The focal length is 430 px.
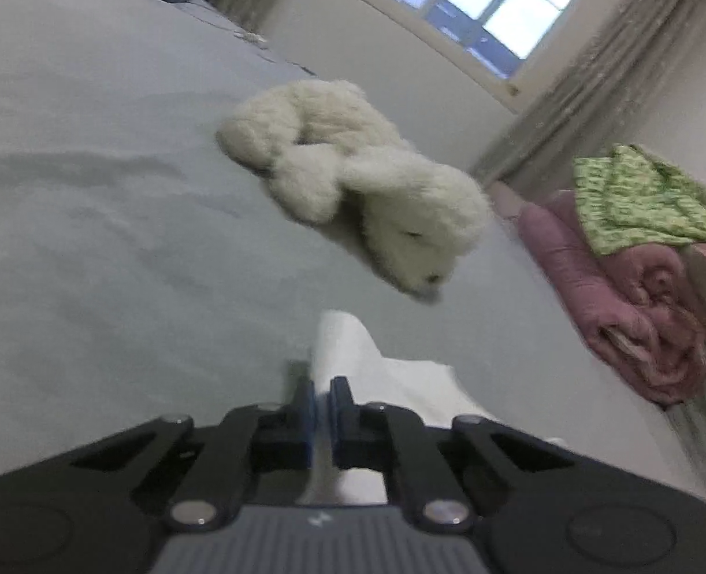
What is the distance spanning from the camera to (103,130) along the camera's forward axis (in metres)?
0.251

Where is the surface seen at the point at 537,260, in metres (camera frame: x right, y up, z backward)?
(0.497, 0.069, -1.089)

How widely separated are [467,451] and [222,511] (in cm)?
5.4

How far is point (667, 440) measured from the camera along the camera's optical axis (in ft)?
2.295

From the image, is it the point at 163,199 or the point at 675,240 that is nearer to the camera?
the point at 163,199

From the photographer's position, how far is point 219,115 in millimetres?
415

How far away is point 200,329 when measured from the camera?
7.47 inches

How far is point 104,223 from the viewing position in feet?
0.634

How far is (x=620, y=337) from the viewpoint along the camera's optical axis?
786 mm

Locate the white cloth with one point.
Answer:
(382,373)

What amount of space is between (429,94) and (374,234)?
2012mm

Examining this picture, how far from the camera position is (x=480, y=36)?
6.706 feet

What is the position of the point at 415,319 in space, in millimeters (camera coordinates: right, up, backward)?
(51, -27, -351)

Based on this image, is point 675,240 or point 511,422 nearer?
point 511,422

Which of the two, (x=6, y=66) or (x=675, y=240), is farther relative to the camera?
(x=675, y=240)

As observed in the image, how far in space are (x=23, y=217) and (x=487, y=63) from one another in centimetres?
247.3

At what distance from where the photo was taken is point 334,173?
35.4 cm

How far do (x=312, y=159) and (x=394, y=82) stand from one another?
2011mm
